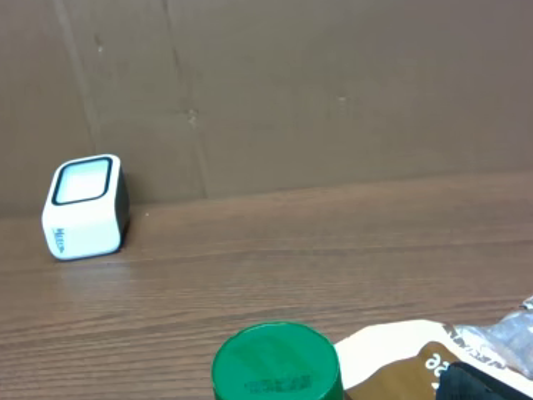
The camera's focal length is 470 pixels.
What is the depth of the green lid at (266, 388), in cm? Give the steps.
Physical size ≈ 5.9 cm
Opposite edges: (216, 396), (339, 377)
Apparent size = √((339 − 216)² + (396 − 377)²) = 124 px
Distance from the camera = focal length × physical size ÷ apparent size = 470 × 5.9 ÷ 124 = 22.4 cm
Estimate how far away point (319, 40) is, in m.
0.535
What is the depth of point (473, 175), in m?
0.565
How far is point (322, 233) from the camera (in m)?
0.510
